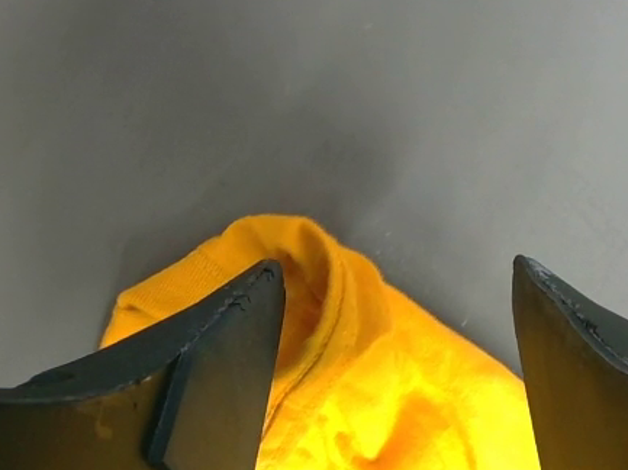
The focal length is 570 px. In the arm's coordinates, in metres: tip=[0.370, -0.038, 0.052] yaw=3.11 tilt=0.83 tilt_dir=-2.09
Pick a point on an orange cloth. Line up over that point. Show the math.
Orange cloth: at (399, 434)
Going straight down, the gripper lands at: (375, 261)
Offset right in the picture ≈ 0.008 m
Offset up in the picture ≈ -0.056 m
Picture right, in the arm's axes = (cos(yaw), sin(yaw)) = (cos(3.11), sin(3.11)) = (-1.000, 0.032)
Picture up, in the arm's axes = (-sin(yaw), cos(yaw)) = (-0.032, -1.000)
Move = offset right × picture right + offset up × picture up = 0.008 × (-1.000, 0.032) + (-0.056) × (-0.032, -1.000) = (-0.006, 0.056) m
Goal = tip + move = (0.370, -0.038) + (-0.006, 0.056) = (0.364, 0.018) m
Distance to move = √((-0.006)² + 0.056²) = 0.056 m
Already lined up (within 0.02 m)? 0.056 ≥ 0.02, so no
